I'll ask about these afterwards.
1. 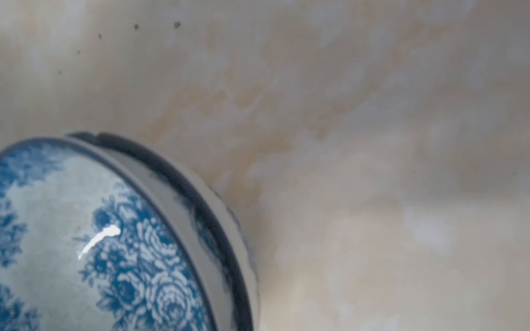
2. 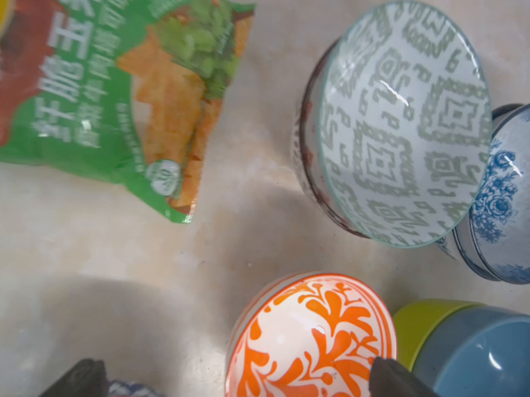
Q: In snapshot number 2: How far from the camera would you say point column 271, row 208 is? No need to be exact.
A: About 21 centimeters.
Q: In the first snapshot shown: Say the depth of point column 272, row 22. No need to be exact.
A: About 15 centimeters.
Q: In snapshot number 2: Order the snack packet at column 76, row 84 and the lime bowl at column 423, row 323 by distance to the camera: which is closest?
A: The snack packet.
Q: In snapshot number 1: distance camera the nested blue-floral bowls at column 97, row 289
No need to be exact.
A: About 16 centimeters.
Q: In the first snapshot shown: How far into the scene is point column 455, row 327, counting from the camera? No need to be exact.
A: About 14 centimeters.
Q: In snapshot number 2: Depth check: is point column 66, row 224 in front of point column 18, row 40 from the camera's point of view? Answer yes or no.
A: No.
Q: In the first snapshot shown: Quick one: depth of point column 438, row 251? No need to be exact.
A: About 14 centimeters.
